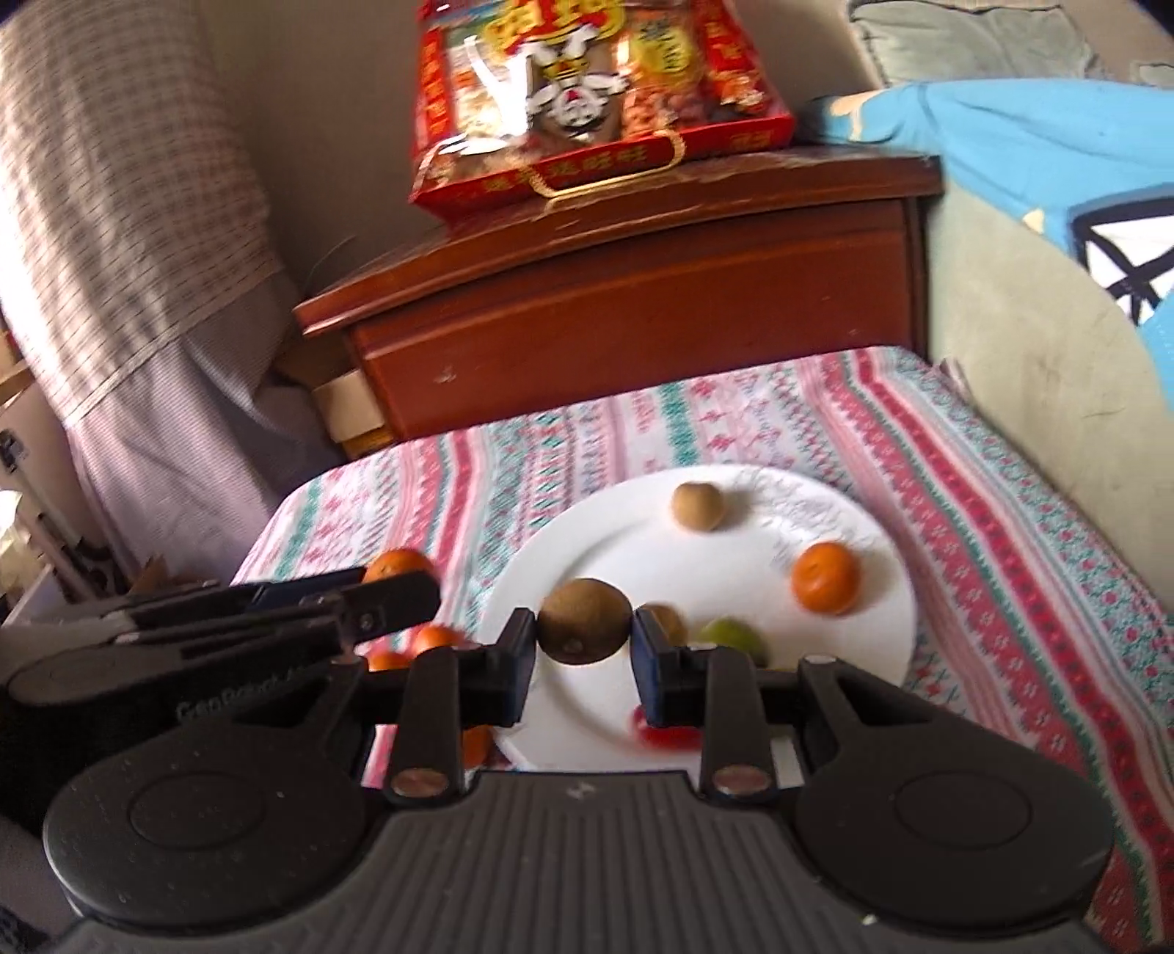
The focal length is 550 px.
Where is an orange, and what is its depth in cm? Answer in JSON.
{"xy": [825, 577], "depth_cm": 21.1}
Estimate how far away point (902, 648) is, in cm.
18.7
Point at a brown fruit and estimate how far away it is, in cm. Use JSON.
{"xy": [585, 617], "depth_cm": 13.9}
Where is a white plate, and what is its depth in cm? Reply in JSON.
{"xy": [621, 534], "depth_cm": 30.1}
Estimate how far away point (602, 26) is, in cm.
37.4
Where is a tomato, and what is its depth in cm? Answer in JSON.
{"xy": [679, 740], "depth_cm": 18.8}
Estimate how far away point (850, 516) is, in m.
0.253
